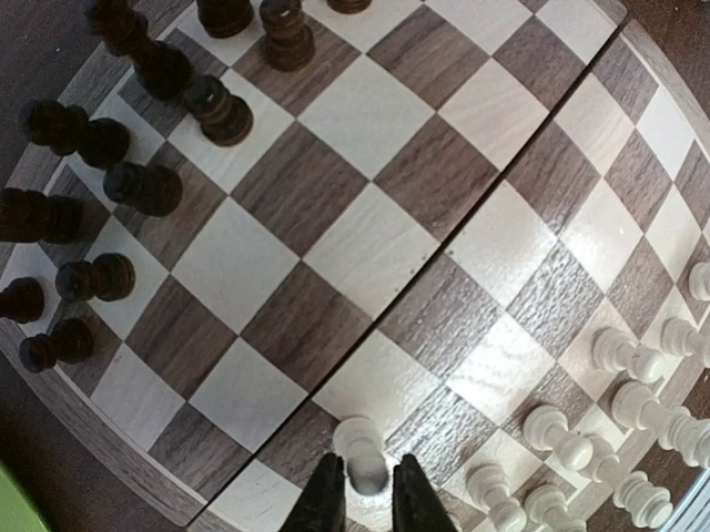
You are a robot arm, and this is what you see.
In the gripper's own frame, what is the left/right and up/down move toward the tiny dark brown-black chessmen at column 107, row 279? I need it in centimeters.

left 7.8 centimeters; up 4.7 centimeters

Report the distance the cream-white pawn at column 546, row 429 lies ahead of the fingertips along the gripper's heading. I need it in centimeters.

1.6 centimeters

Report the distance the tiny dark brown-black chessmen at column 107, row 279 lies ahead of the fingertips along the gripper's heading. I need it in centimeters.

2.1 centimeters

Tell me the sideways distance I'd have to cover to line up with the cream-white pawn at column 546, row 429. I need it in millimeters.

right 60 millimeters

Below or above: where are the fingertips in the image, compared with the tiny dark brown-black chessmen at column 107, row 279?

below

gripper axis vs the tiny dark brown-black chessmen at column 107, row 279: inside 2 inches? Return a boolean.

false

